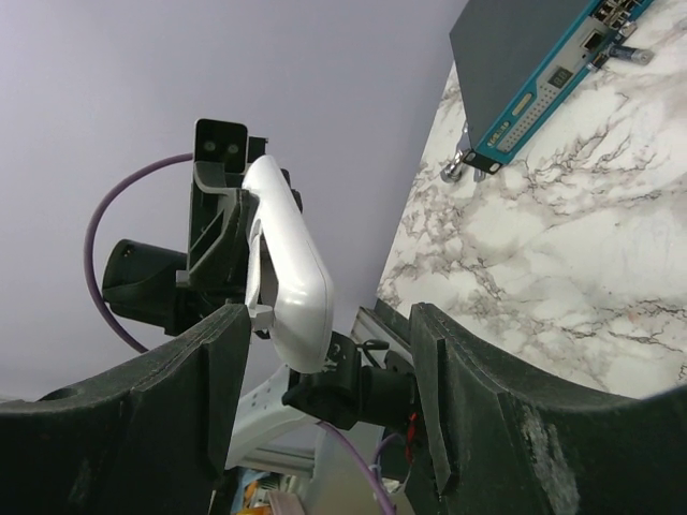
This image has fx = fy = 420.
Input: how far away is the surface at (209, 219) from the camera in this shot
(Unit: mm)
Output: 284 millimeters.
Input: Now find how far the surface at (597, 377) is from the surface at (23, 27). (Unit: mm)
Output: 834 millimeters.
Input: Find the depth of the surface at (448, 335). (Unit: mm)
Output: 107 millimeters.
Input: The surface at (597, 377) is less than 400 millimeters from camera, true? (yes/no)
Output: Yes.
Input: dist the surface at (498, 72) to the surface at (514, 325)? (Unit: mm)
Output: 267 millimeters.
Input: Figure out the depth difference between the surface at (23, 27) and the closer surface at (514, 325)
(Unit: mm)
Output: 245 millimeters.
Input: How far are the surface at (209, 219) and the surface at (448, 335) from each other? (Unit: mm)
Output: 218 millimeters.
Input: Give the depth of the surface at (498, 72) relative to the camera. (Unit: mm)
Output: 442 millimeters.
